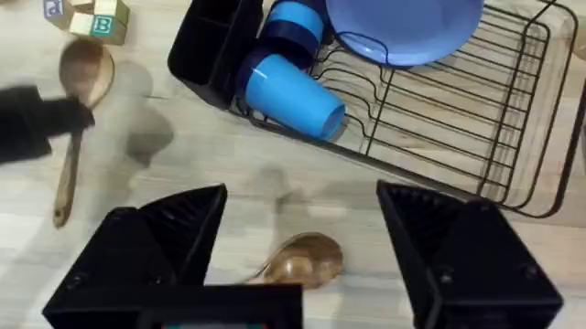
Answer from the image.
Query: Distance between the rack at <450, 122> and the plate at <404, 32> please
Give it in centimeters. A rough figure will do.
Result: 14 centimetres
Query: how long is the blue cup at <279, 90> actually, not in the image
Give it in centimeters. A rough figure will do.
Result: 13 centimetres
Query: Which is more close to camera, the blue cup at <279, 90> or the rack at <450, 122>?
Result: The blue cup
Query: Is the blue cup at <279, 90> more than 10 centimetres wide, edge to edge?
Result: No
Query: distance from camera to the spoon at <86, 63>? Give it in centimeters. A rough figure will do.
Result: 41 centimetres
Query: What's the straight distance from the blue cup at <279, 90> over to the spoon at <86, 63>? Give it in centimeters. A rough figure will do.
Result: 24 centimetres
